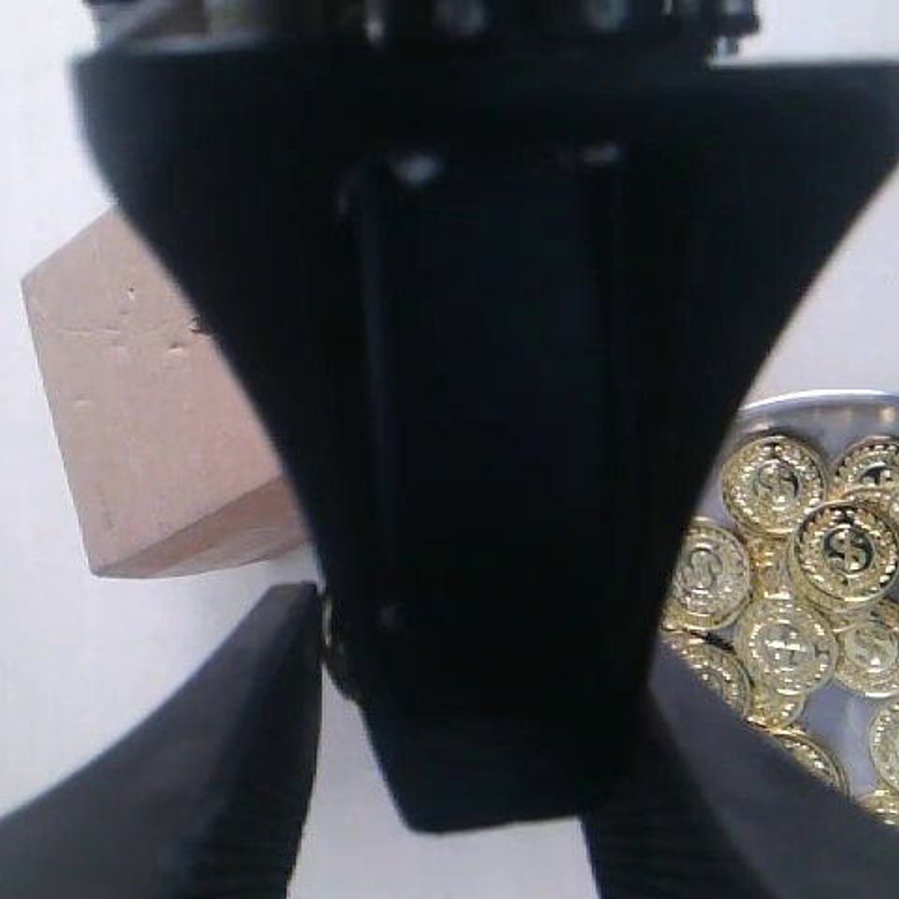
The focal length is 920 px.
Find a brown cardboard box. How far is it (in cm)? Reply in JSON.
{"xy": [173, 467], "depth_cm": 33.7}
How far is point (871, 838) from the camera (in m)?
0.067
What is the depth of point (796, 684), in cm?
32.4
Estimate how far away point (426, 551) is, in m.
0.074
